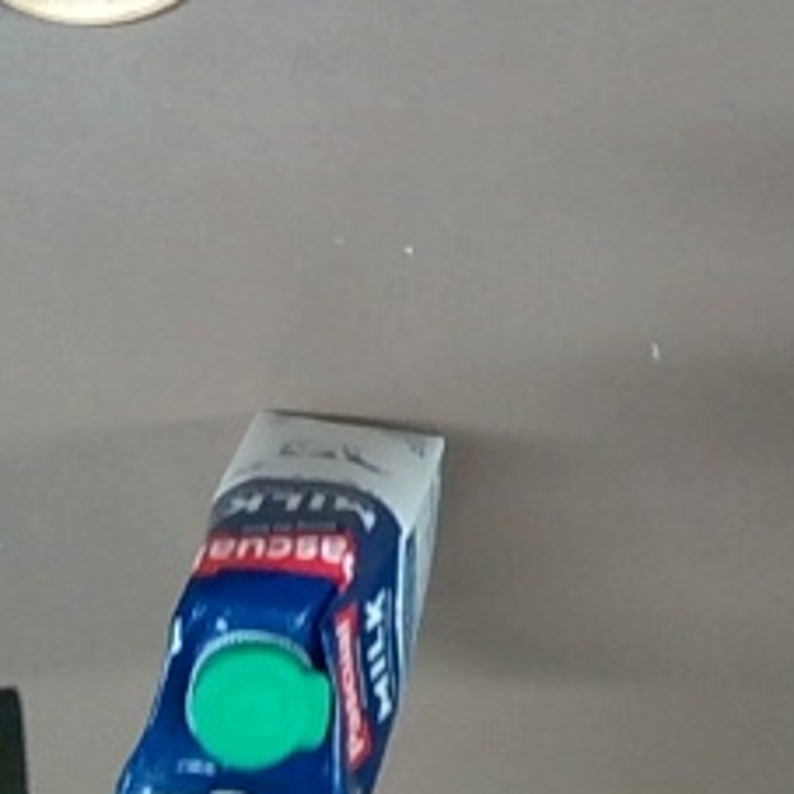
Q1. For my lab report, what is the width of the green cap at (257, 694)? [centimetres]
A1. 3.7 cm

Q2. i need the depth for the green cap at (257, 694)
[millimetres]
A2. 348 mm

